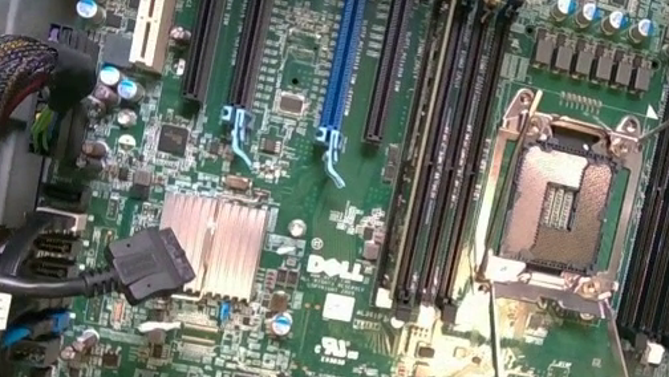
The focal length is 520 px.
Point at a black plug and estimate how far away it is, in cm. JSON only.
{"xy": [150, 267], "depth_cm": 17.4}
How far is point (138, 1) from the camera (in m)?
0.225
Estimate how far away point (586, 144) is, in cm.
25.6
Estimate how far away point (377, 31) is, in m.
0.240
